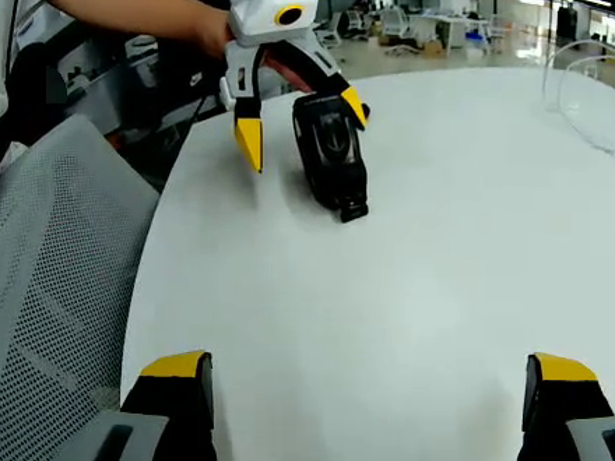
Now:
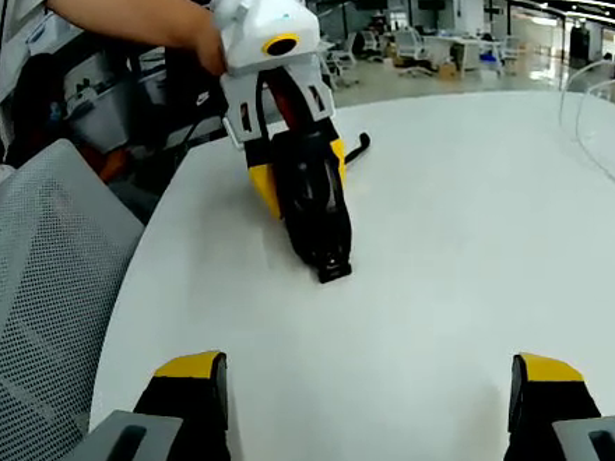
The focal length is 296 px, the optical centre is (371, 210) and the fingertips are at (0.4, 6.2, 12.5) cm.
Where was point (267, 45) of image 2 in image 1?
[279, 14]
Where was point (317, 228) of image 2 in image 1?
[336, 178]
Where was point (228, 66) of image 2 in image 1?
[240, 34]
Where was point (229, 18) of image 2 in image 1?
out of view
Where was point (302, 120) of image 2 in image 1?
[313, 83]
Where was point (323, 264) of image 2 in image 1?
[345, 206]
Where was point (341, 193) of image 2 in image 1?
[358, 147]
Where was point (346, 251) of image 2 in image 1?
[364, 197]
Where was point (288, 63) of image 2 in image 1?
[290, 36]
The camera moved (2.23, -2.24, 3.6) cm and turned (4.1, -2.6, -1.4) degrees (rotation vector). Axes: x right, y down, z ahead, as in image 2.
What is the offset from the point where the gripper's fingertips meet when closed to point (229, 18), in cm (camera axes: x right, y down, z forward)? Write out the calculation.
In image 1: out of view, so can't triangulate
Depth ~ 16.6 cm
Right of the camera ~ -10.4 cm
Down from the camera ~ -14.1 cm
Offset = (right, down, depth) - fingertips = (-10.4, -14.1, 16.6) - (0.4, 6.2, 12.5) = (-10.8, -20.3, 4.1) cm
Between the fingers? no
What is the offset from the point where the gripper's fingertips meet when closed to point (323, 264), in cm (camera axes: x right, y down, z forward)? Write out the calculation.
In image 1: (345, 206)
Lens distortion: small
With the camera's turn undone = (345, 206) rotated by (-4.1, 2.6, 1.4) degrees = (358, 227)
Shift in y = 227 - 264 = -37 px
Pixels from centre = 227 - 210 = 17 px
Depth = (focal length * move down - pixels from centre * move ahead) / shift = (296 * (-2.24) - 17 * 3.6) / (-37) = (-663.04 - 61.2) / (-37) = -724.24 / (-37) = 19.6 cm
Right of the camera = (x - centre x) * depth / focal length = (323 - 371) * 19.6 / 296 = -3.2 cm
Down from the camera = (y - centre y) * depth / focal length = (264 - 210) * 19.6 / 296 = 3.6 cm
Offset = (right, down, depth) - fingertips = (-3.2, 3.6, 19.6) - (0.4, 6.2, 12.5) = (-3.6, -2.6, 7.1) cm
Between the fingers? no
